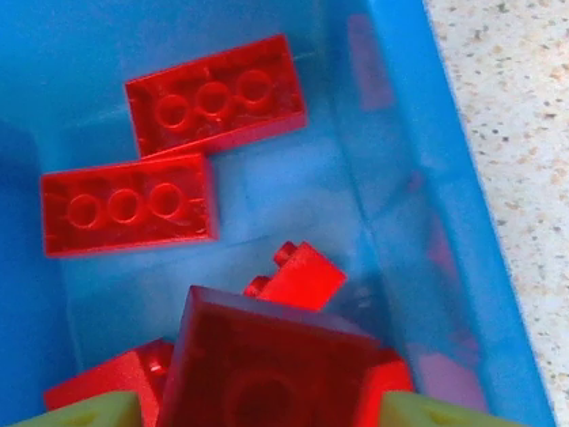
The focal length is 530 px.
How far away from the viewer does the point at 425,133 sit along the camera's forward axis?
107mm

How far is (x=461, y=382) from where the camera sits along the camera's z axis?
12.0 centimetres

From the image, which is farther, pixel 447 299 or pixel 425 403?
pixel 447 299

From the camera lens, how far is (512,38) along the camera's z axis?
22.0 cm

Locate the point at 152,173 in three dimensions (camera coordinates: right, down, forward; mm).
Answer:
(-50, -15, 199)

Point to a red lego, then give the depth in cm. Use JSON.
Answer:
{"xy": [270, 358], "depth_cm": 9.3}

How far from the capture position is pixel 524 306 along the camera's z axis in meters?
0.207

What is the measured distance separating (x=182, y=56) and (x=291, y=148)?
0.183ft

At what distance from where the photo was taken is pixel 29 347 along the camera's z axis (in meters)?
0.180

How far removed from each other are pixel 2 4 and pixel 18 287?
97mm

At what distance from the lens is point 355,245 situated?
21.0cm

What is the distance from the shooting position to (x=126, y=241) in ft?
0.652

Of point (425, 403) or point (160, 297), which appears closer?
point (425, 403)

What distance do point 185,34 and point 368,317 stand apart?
0.404 feet

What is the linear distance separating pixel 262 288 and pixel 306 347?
0.298ft

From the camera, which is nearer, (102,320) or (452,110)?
(452,110)

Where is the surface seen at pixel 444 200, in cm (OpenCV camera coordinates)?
(3.1, -0.2, 10.5)

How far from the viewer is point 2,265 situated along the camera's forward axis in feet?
0.582
